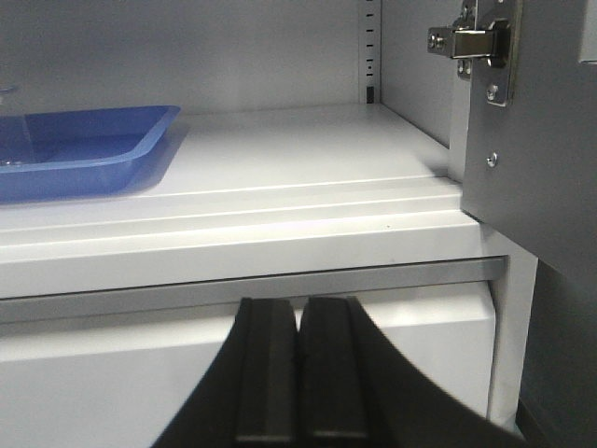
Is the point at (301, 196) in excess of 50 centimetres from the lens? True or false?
False.
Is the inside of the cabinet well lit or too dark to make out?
Well lit
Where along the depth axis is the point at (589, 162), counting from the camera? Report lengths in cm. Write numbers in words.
Nineteen centimetres.
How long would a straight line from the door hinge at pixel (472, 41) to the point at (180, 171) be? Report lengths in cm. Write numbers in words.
Twenty-five centimetres.
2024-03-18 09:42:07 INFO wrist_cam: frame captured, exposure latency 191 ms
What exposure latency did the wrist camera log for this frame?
The logged exposure latency was 191 ms.
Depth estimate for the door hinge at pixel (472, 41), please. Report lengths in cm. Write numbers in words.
Twenty-five centimetres.
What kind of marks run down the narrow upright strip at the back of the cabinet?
The strip has a vertical row of small dark slots.
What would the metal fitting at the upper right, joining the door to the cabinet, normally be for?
Letting the door swing open and shut
